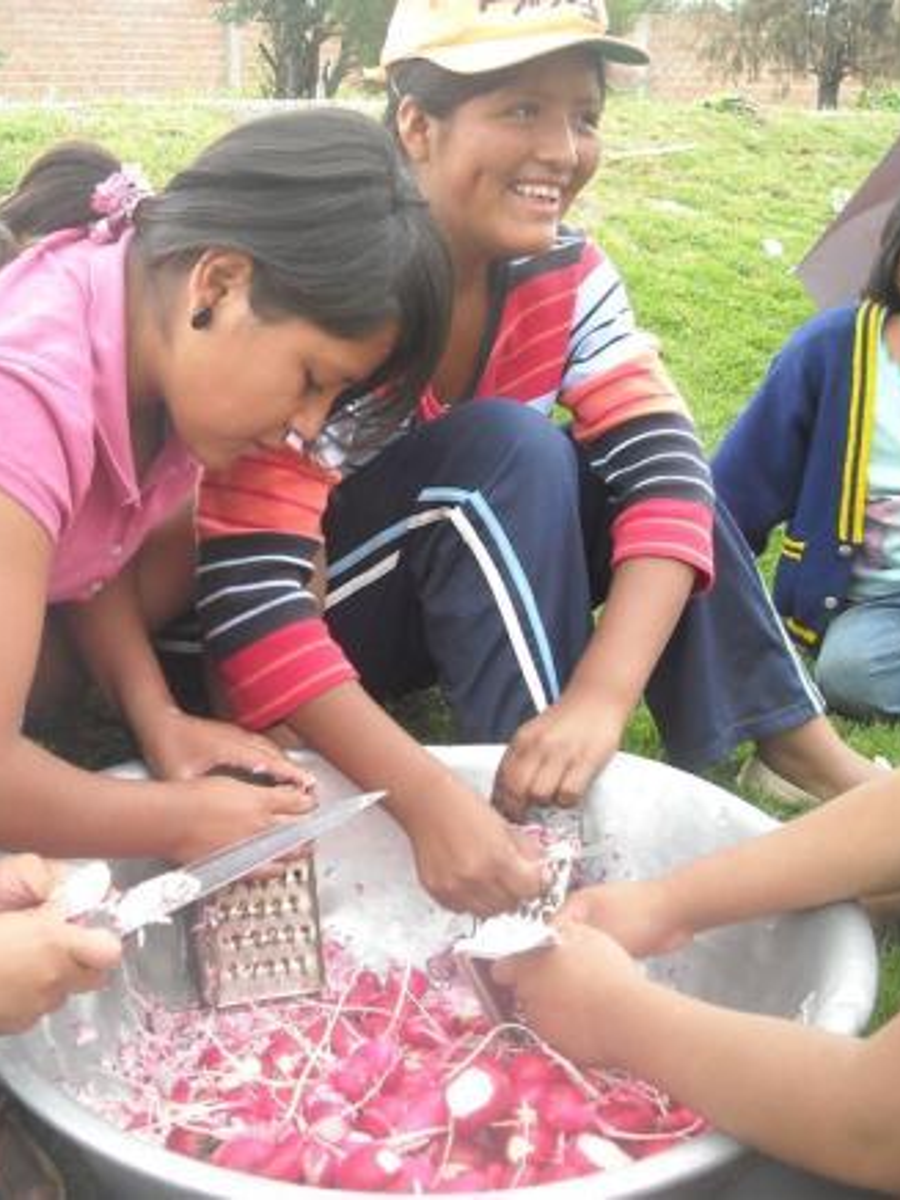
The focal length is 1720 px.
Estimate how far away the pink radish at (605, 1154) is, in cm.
129.8
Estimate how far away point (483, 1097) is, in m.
1.360
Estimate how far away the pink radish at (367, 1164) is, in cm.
126.3
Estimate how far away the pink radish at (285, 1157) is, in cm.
125.2
